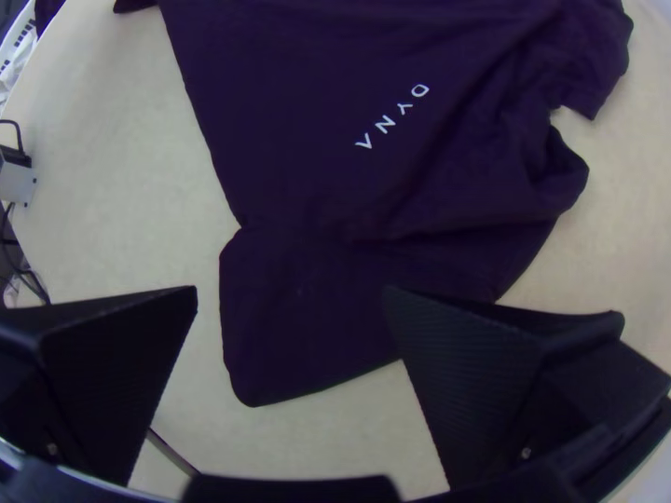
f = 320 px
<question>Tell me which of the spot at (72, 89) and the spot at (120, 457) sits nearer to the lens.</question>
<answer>the spot at (120, 457)</answer>
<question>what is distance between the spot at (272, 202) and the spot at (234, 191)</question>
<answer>~0.034 m</answer>
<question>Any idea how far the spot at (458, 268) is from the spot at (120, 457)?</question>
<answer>~0.193 m</answer>
